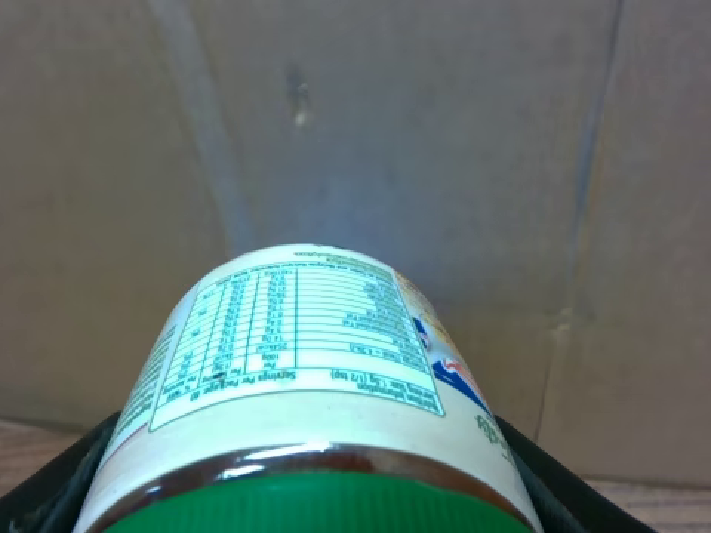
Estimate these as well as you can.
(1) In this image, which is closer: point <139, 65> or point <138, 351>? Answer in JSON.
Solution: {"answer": "point <139, 65>"}
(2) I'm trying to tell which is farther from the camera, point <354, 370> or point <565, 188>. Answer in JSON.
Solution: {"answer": "point <565, 188>"}
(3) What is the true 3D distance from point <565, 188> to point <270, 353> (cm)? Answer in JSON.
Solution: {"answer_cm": 13.9}
